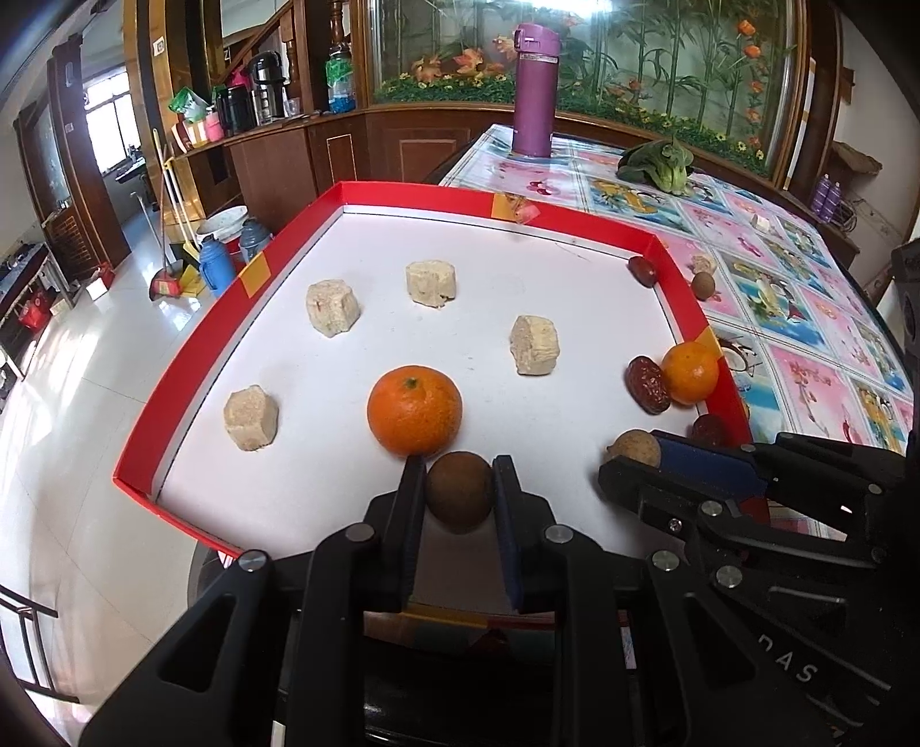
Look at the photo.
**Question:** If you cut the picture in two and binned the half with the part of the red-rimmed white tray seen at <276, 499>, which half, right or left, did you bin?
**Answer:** Left

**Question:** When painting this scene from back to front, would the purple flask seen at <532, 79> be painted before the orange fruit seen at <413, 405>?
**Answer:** Yes

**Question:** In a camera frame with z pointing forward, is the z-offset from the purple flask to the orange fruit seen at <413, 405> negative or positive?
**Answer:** Negative

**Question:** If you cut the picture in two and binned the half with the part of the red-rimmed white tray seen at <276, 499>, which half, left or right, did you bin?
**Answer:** Left

